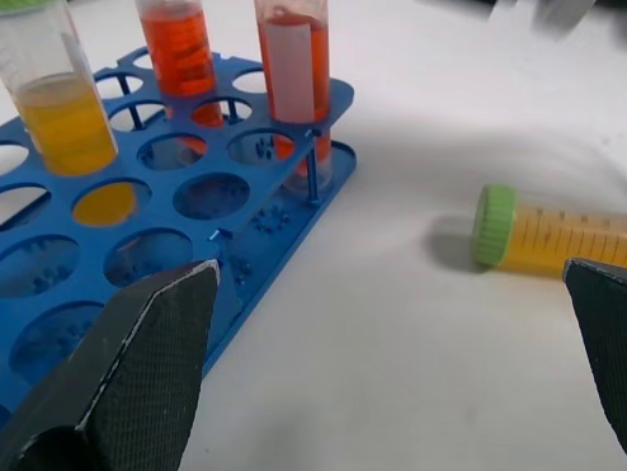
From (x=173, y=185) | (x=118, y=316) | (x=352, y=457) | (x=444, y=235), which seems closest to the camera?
(x=118, y=316)

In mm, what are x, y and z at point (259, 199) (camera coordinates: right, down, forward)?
(-19, -13, 182)

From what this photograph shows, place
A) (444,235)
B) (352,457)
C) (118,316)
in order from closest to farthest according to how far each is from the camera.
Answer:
(118,316)
(352,457)
(444,235)

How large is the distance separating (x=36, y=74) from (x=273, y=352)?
0.124 m

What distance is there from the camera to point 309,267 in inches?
8.67

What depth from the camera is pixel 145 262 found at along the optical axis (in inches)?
7.39

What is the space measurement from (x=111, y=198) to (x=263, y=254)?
0.065 metres

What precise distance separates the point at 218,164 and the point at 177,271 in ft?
0.372

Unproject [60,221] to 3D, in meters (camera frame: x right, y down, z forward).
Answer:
(-0.087, -0.005, 0.178)

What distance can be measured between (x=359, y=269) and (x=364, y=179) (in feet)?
0.205

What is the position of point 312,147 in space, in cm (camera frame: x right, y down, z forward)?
(0.0, -3.8, 21.5)

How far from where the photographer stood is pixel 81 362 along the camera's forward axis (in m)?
0.065

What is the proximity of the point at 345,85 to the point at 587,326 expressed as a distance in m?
0.181

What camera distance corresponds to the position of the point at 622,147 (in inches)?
10.62

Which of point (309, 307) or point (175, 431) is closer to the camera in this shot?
point (175, 431)

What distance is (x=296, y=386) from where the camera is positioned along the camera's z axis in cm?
17.8

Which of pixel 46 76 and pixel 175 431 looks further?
pixel 46 76

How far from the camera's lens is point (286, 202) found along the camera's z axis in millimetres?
242

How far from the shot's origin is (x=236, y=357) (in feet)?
0.617

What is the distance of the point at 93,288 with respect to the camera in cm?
15.5

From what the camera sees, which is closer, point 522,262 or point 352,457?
point 352,457

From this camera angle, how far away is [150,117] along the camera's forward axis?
25.1cm
